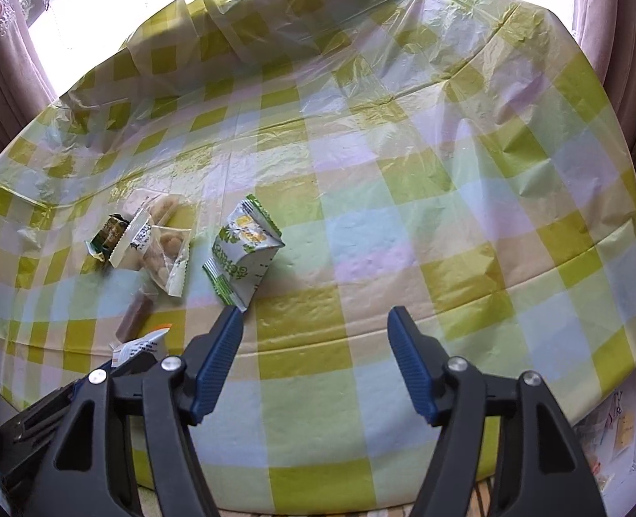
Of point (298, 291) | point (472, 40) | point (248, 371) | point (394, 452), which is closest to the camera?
point (394, 452)

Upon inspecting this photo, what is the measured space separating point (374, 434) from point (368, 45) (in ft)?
1.509

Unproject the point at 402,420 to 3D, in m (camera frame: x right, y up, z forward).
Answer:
(0.046, -0.090, 0.126)

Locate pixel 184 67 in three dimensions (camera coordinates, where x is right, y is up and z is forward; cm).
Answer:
(-25.2, 35.2, 37.4)

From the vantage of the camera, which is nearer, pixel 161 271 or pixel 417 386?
pixel 417 386

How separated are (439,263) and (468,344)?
0.058 metres

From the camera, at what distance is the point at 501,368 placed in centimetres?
12.8

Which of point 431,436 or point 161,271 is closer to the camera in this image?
point 431,436

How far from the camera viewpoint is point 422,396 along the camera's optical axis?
0.238ft

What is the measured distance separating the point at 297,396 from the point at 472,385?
0.105 m

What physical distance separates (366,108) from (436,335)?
25.7cm

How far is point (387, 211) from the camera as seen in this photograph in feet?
0.661

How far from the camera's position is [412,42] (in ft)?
0.906

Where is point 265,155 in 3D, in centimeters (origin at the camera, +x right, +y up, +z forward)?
(-5.5, 10.6, 26.5)

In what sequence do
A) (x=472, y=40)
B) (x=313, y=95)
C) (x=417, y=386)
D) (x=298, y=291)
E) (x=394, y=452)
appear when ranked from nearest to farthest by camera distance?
(x=417, y=386) < (x=394, y=452) < (x=298, y=291) < (x=472, y=40) < (x=313, y=95)

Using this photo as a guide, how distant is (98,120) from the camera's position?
364mm

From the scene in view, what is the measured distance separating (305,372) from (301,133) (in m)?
0.239

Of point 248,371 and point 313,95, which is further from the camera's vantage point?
point 313,95

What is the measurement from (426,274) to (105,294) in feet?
0.912

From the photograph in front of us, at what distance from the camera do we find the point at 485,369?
0.429 ft

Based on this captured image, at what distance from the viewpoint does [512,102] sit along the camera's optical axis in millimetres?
190

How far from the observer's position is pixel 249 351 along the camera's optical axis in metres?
0.162

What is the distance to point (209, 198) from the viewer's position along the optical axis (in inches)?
9.59
